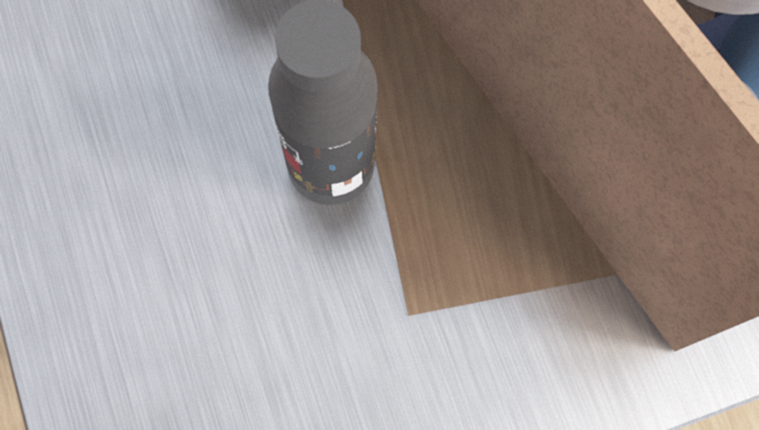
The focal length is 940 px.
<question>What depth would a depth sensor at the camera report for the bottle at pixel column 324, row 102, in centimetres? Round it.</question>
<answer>Around 35 centimeters.</answer>
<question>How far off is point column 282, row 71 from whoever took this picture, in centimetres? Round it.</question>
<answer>Around 34 centimeters.</answer>
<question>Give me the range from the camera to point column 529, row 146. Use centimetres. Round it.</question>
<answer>Around 45 centimeters.</answer>
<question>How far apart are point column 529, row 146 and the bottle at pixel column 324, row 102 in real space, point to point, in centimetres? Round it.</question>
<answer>Around 14 centimeters.</answer>
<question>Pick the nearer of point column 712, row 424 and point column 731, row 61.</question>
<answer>Point column 731, row 61.</answer>
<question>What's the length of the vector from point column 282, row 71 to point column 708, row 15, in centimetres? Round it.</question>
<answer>Around 25 centimeters.</answer>
